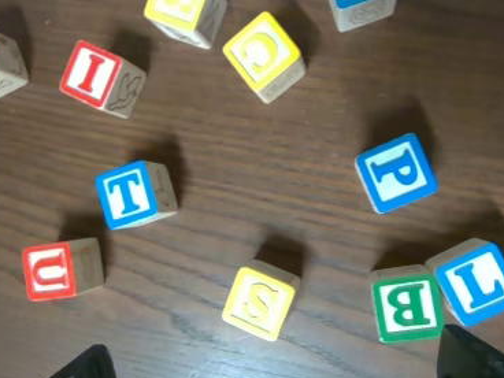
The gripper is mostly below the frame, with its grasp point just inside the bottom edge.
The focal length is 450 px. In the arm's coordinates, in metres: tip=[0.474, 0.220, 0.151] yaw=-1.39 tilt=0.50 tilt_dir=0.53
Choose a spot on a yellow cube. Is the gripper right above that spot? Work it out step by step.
Yellow cube: at (265, 284)
Where the gripper would land: (315, 285)
Error right in the picture ≈ -0.023 m
Error up in the picture ≈ 0.003 m
Picture right, in the arm's axes = (cos(yaw), sin(yaw)) = (cos(-1.39), sin(-1.39)) = (0.180, -0.984)
Picture up, in the arm's axes = (-sin(yaw), cos(yaw)) = (0.984, 0.180)
Move = error right × picture right + error up × picture up = -0.023 × (0.180, -0.984) + 0.003 × (0.984, 0.180) = (-0.001, 0.023) m
New position = tip + move = (0.474, 0.220) + (-0.001, 0.023) = (0.473, 0.243) m
Length of the move = √((-0.001)² + 0.023²) = 0.023 m
Lined up (within 0.02 m)? 0.023 ≥ 0.02, so no
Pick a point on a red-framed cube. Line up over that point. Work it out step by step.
Red-framed cube: at (104, 81)
Where the gripper would land: (315, 285)
Error right in the picture ≈ -0.109 m
Error up in the picture ≈ 0.108 m
Picture right, in the arm's axes = (cos(yaw), sin(yaw)) = (cos(-1.39), sin(-1.39)) = (0.180, -0.984)
Picture up, in the arm's axes = (-sin(yaw), cos(yaw)) = (0.984, 0.180)
Move = error right × picture right + error up × picture up = -0.109 × (0.180, -0.984) + 0.108 × (0.984, 0.180) = (0.087, 0.127) m
New position = tip + move = (0.474, 0.220) + (0.087, 0.127) = (0.561, 0.347) m
Length of the move = √(0.087² + 0.127²) = 0.154 m
Already lined up (within 0.02 m)? 0.154 ≥ 0.02, so no
